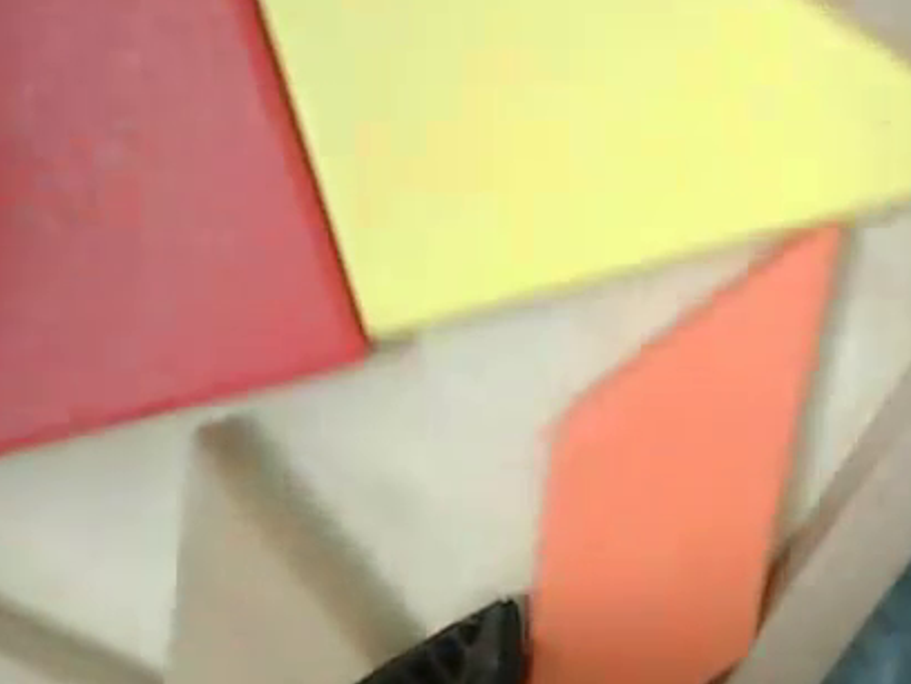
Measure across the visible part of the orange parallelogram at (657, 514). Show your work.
Physical size ~ 2.7 cm
Opposite edges: (542, 489), (778, 541)
Size in the image = sqrt((778 - 542)**2 + (541 - 489)**2) = 242 px
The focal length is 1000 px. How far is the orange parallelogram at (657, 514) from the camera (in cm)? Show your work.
Distance from the camera = focal length * physical size / size in the image = 1000 * 2.7 / 242 = 11.2 cm
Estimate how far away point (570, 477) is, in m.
0.110
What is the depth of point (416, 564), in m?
0.117
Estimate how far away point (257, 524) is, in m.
0.111
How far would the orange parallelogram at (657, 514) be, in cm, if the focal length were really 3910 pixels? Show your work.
Distance from the camera = focal length * physical size / size in the image = 3910 * 2.7 / 242 = 43.6 cm
